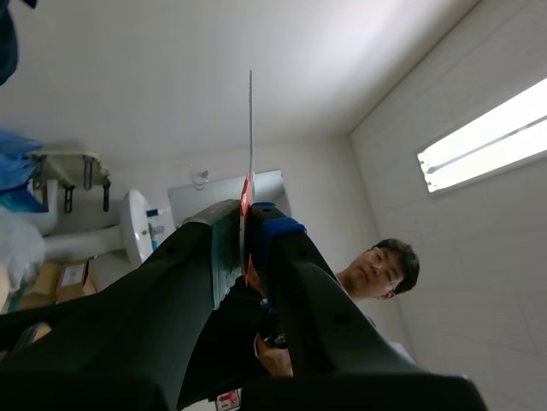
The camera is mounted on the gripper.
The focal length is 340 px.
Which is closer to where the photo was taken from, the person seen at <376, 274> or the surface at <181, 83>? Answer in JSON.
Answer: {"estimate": "person seen at <376, 274>"}
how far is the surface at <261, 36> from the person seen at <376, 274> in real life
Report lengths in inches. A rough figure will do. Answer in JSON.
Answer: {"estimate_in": 41}
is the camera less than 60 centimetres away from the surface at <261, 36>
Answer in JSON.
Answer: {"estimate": false}
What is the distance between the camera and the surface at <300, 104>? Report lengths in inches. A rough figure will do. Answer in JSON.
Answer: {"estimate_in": 81}
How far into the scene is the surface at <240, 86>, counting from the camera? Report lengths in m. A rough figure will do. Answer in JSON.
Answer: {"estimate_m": 1.73}
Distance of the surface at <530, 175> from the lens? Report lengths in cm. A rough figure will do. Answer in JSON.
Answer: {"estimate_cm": 138}
